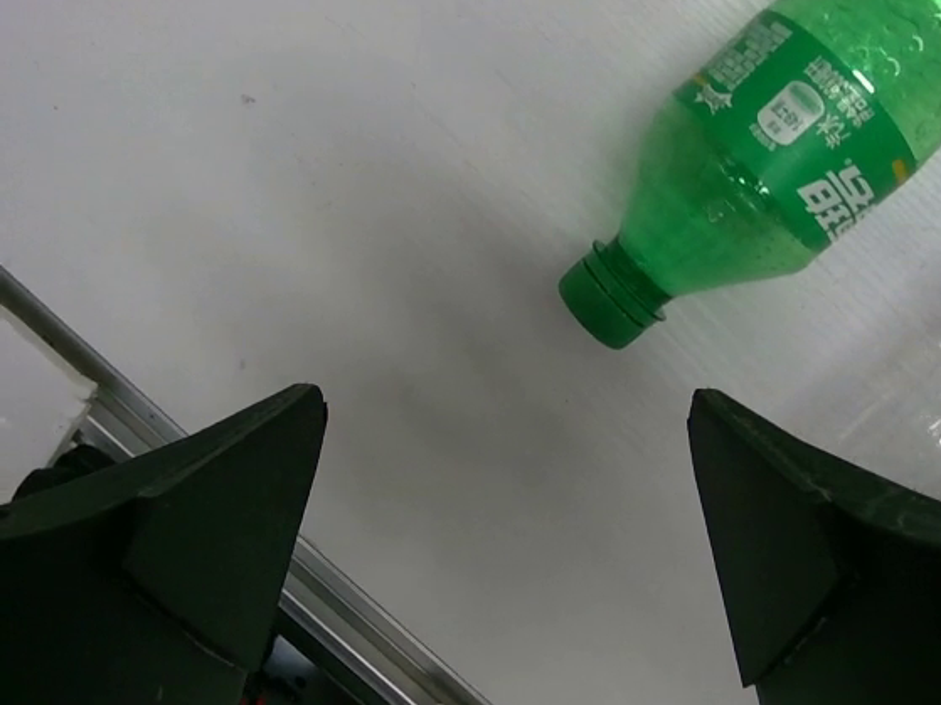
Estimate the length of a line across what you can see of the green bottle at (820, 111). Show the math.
Physical size ≈ 5.7 cm
Edges: (748, 24), (888, 194)
Size in pixels = √((888 - 748)² + (194 - 24)²) = 220 px
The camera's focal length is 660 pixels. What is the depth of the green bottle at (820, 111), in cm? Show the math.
Distance = focal length × physical size / size in pixels = 660 × 5.7 / 220 = 17.1 cm
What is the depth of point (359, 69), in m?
0.23
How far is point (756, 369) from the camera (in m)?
0.23
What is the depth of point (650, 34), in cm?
21.1
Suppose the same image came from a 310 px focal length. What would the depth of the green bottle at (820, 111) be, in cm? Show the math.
Distance = focal length × physical size / size in pixels = 310 × 5.7 / 220 = 8.0 cm
